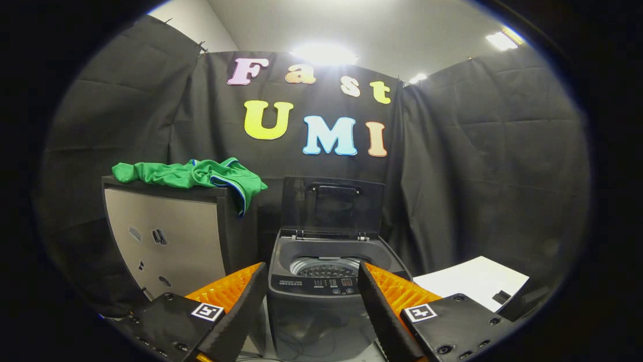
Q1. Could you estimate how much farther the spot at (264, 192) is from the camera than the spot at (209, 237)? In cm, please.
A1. Close to 81.8 cm.

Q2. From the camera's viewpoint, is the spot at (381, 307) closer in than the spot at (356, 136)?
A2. Yes

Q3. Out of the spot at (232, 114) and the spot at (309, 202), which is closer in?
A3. The spot at (309, 202) sits closer.

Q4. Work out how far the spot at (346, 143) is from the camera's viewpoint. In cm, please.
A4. It's 122.5 cm away.

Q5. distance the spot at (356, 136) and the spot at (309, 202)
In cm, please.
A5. Best guess: 81.0 cm.

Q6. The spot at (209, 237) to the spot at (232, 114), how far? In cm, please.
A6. That's roughly 103.4 cm.

